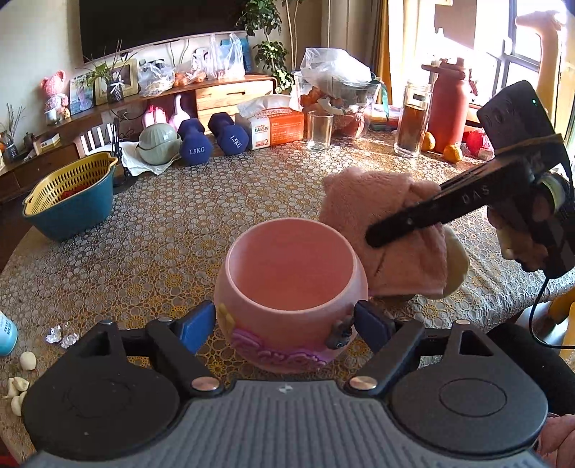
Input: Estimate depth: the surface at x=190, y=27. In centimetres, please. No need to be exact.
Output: 127 centimetres
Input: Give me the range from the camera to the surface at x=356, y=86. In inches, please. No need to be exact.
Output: 21 inches
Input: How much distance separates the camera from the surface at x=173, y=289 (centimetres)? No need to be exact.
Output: 27 centimetres
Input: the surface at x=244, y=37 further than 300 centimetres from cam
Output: nope
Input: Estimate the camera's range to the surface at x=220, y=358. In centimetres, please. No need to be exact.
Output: 21 centimetres
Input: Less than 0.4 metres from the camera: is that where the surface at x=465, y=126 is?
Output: nope
